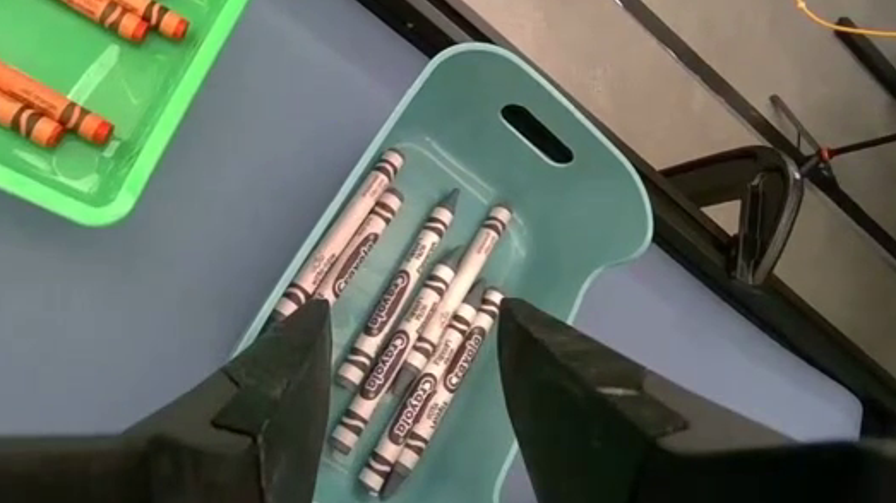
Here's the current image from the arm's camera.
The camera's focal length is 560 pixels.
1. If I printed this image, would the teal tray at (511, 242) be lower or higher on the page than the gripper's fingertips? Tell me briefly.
The teal tray at (511, 242) is higher in the image.
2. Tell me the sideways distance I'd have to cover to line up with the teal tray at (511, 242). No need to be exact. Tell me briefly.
Something like 2 inches to the right.
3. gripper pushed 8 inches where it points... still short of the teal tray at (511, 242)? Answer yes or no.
no
